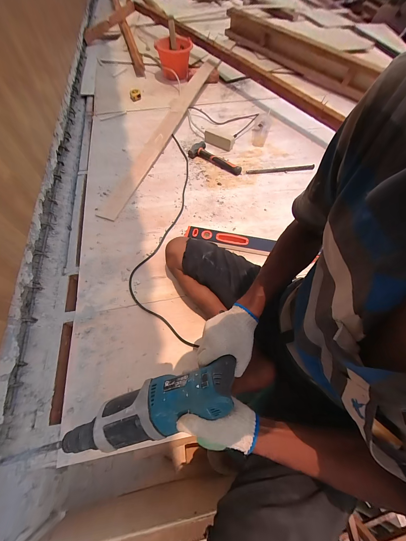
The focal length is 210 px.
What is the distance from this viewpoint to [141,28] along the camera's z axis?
1.167 metres

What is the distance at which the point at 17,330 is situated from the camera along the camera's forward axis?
53.5 centimetres

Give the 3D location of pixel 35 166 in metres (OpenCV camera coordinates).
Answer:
(-0.536, -0.331, 0.680)

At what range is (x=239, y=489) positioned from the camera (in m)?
0.351

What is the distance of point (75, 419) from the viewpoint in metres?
0.538

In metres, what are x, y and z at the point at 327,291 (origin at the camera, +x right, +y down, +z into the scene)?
(0.179, 0.031, 0.307)

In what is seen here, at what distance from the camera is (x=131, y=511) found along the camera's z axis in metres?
0.550

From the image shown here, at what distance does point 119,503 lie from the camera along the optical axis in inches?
23.90

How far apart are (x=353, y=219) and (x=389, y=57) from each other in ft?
8.569

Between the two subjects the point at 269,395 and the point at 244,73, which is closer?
the point at 269,395

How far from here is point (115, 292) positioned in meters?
0.721

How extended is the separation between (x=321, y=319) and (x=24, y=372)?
746 mm

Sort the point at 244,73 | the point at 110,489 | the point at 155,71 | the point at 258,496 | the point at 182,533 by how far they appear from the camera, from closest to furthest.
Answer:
the point at 258,496 → the point at 182,533 → the point at 110,489 → the point at 155,71 → the point at 244,73

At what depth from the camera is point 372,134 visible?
0.209m

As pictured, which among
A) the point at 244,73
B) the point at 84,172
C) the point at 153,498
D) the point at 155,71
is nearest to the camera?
the point at 153,498

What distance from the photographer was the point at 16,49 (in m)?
0.603

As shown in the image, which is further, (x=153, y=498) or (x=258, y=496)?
(x=153, y=498)

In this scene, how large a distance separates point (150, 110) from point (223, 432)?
1.402 m

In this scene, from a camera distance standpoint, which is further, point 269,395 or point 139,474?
point 139,474

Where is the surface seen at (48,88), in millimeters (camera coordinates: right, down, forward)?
(-550, -648, 760)

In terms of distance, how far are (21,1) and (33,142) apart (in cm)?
41.5

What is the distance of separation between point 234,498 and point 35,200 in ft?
2.880

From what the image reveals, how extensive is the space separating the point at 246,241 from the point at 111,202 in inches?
22.81
